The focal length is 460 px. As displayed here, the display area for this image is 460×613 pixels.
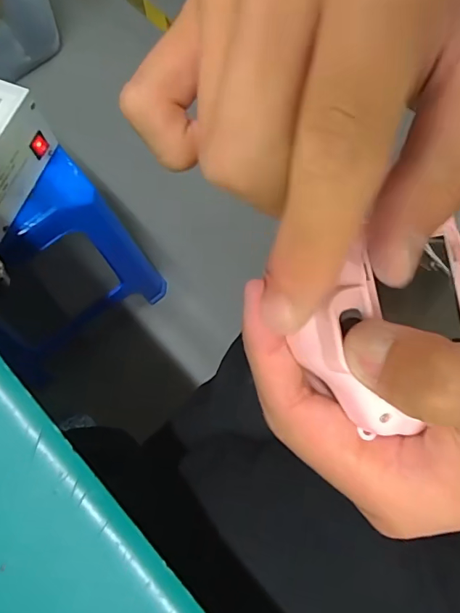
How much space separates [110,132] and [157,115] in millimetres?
1255

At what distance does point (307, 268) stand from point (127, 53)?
1.450 metres

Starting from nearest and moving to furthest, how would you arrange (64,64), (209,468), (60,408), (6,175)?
1. (209,468)
2. (6,175)
3. (60,408)
4. (64,64)

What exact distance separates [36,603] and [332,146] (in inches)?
11.64

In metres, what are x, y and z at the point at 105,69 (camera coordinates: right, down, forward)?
(-0.353, -0.673, 1.270)

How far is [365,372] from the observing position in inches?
4.90

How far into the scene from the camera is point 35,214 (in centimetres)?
59.0

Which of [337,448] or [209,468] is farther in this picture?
[209,468]

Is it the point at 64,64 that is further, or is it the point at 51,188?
the point at 64,64

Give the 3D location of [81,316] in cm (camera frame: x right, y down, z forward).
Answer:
(-31.2, 1.9, 96.5)

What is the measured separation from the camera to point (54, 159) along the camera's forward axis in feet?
1.976

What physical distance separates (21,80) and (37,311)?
643 mm

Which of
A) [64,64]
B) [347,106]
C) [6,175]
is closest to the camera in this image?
[347,106]

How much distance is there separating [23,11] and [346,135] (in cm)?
125.0

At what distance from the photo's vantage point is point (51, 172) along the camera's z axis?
0.600 m

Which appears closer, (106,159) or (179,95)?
(179,95)

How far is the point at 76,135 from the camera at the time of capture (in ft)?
3.850

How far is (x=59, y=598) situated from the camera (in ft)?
0.891

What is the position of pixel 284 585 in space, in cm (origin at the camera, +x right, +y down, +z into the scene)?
(3.2, 16.5, 28.0)

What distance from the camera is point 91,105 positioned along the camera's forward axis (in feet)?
4.065

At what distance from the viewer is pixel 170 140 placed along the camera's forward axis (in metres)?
0.130

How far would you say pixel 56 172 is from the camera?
60.4 centimetres

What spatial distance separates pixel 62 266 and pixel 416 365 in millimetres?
920
